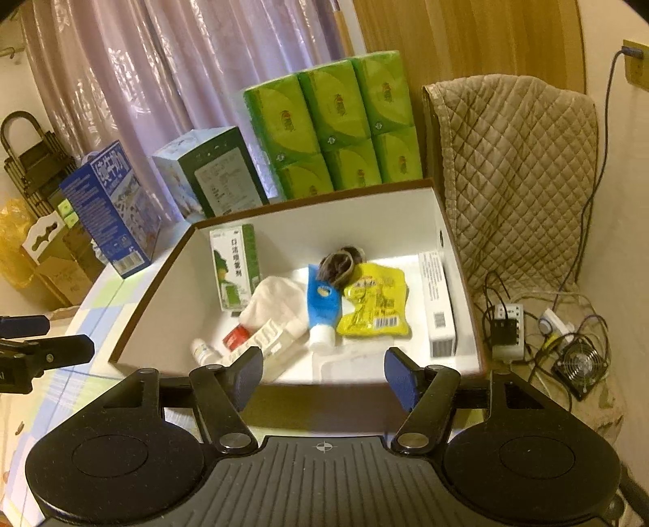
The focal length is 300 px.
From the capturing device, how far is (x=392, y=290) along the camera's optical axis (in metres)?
0.36

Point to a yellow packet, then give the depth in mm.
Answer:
[375,302], 353 mm

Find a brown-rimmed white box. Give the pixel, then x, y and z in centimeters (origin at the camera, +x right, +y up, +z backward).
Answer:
[406, 215], at (10.3, 8.2, -36.5)

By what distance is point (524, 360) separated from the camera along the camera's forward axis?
0.54m

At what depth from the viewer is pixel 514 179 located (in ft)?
1.67

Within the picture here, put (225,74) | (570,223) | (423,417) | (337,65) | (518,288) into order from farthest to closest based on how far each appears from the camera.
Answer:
(225,74) > (518,288) > (570,223) > (337,65) > (423,417)

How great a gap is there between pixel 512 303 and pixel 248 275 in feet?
1.97

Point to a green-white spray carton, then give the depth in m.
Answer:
(235, 266), 0.390 m

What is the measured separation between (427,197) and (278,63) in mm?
1209

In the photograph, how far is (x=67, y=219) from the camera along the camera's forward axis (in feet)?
3.83

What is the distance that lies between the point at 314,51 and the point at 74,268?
55.56 inches

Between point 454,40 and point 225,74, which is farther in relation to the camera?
point 225,74

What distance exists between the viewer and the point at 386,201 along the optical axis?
35.4cm

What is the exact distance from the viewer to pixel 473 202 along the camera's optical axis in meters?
0.54

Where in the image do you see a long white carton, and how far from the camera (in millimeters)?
(438, 304), 296 millimeters

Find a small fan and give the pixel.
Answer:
(580,367)

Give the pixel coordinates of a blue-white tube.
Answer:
(323, 308)

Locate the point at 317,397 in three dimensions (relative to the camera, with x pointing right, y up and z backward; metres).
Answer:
(-0.004, -0.080, -0.199)

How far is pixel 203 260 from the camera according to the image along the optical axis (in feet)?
1.43

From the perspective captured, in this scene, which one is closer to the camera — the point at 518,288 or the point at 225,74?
the point at 518,288

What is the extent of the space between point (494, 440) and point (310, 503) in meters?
0.04

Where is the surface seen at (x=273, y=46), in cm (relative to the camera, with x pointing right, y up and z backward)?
(-22.5, 104.1, -103.6)

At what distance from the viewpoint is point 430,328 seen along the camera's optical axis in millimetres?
281
